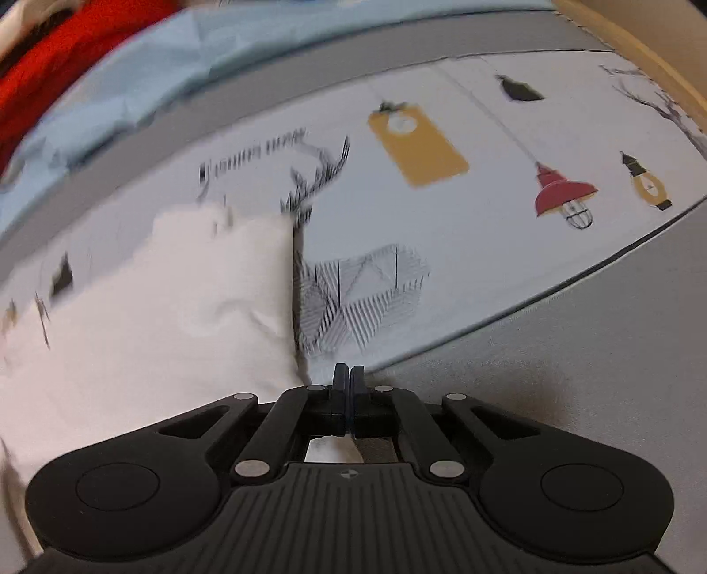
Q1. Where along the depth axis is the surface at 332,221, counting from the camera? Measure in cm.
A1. 25.4

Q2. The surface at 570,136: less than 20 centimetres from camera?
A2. no

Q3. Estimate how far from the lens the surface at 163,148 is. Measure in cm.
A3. 35.4

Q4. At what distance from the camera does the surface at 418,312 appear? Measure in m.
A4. 0.213

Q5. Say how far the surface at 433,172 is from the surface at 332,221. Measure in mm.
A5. 96

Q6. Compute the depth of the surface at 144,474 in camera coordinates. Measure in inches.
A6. 1.9

